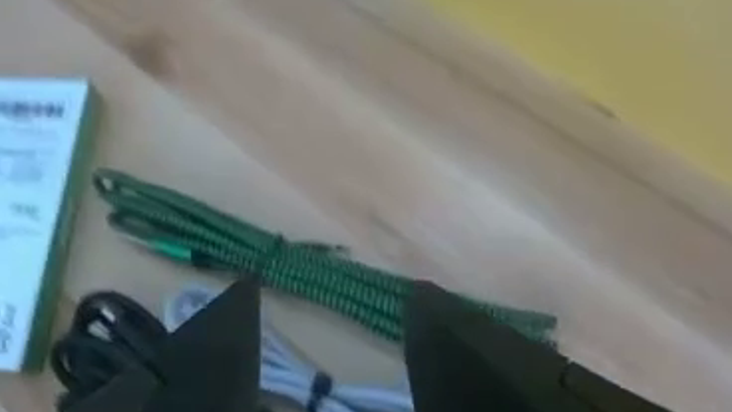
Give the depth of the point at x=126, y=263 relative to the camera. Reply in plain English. The depth at the point at x=126, y=263 is 24.0 cm.
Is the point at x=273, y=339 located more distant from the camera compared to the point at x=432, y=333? Yes
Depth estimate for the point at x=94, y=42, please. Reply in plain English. The range from the camera to the point at x=94, y=42 is 27.2 cm.
